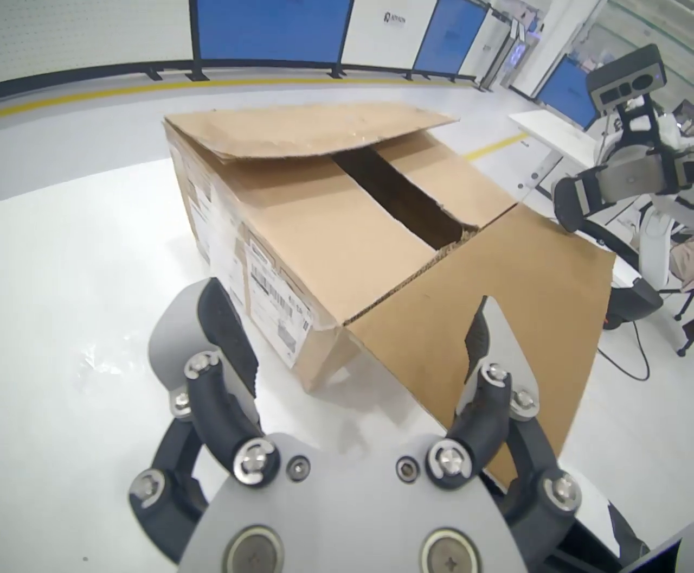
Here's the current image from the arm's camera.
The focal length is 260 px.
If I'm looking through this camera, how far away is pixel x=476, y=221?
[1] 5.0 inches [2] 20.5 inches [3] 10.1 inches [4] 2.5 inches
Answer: [3] 10.1 inches
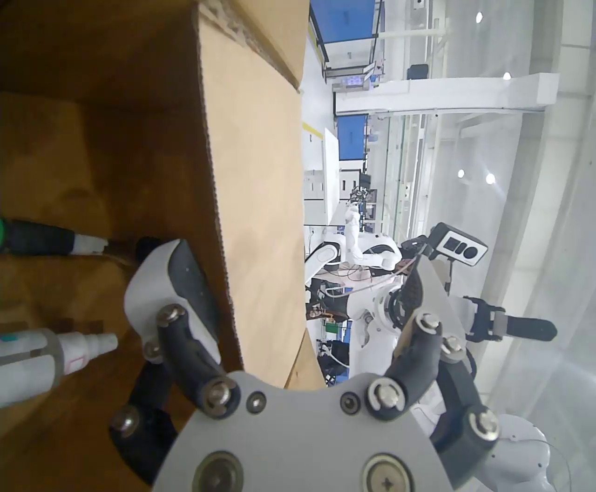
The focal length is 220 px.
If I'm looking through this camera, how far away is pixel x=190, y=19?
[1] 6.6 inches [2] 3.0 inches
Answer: [2] 3.0 inches
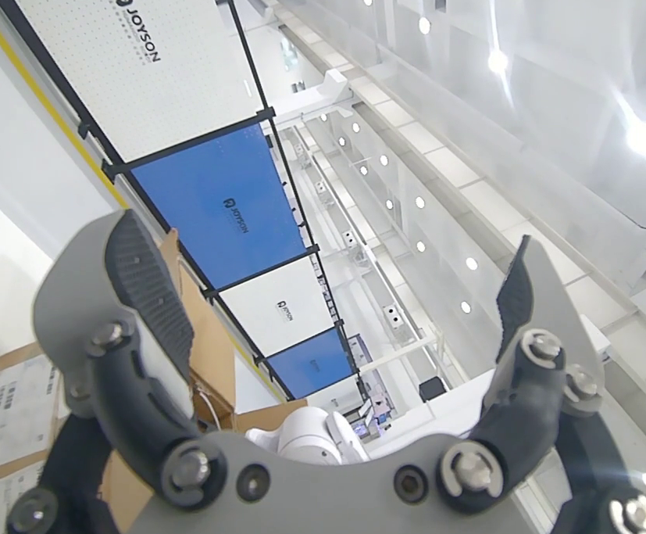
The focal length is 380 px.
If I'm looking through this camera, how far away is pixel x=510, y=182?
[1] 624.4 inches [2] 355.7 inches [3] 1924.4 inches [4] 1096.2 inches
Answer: [2] 355.7 inches
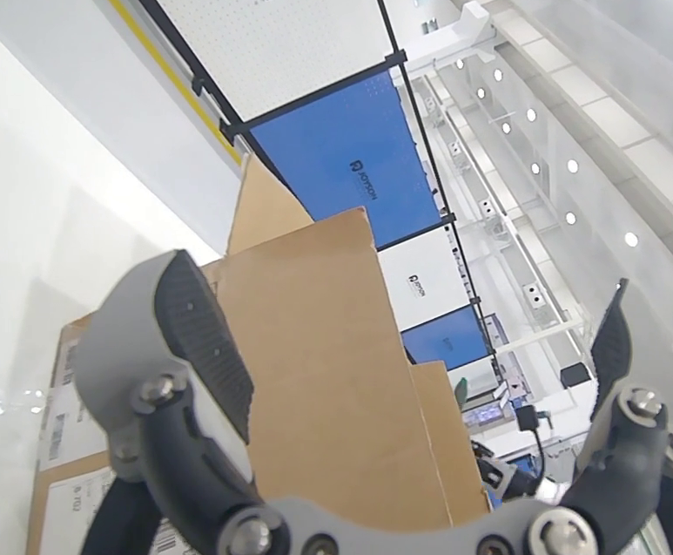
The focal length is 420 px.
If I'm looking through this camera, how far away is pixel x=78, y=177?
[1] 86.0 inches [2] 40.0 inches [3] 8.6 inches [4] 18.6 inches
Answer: [4] 18.6 inches
